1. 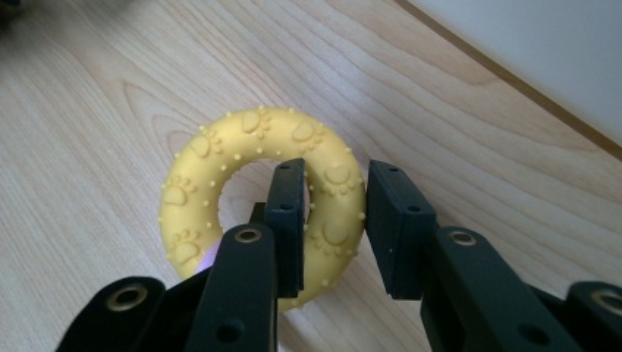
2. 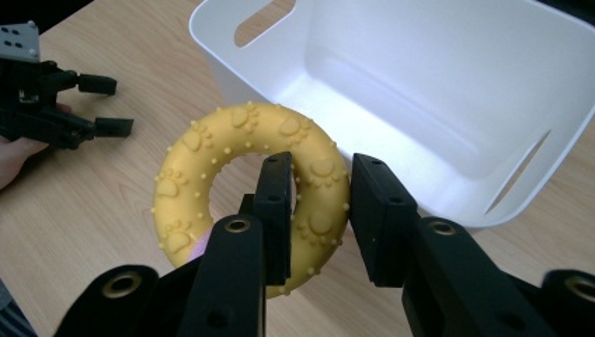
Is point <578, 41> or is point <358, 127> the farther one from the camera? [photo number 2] point <358, 127>
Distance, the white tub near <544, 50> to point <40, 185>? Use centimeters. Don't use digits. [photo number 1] twenty-four centimetres
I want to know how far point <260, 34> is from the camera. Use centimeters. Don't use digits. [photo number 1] eighteen centimetres
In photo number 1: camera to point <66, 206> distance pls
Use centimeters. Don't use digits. sixteen centimetres
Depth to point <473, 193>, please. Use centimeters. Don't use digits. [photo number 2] thirty centimetres
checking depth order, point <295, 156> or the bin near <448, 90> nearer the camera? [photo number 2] point <295, 156>
